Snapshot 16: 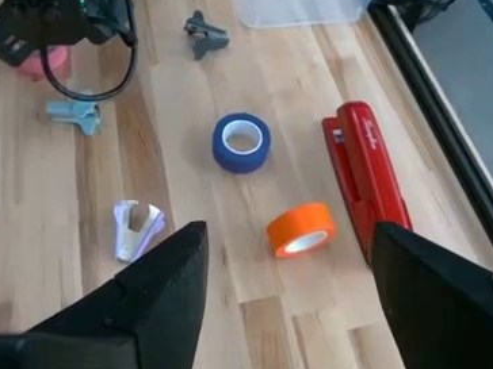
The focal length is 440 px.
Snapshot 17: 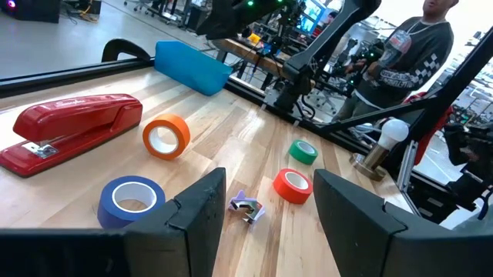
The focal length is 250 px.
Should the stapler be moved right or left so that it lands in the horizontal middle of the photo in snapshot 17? right
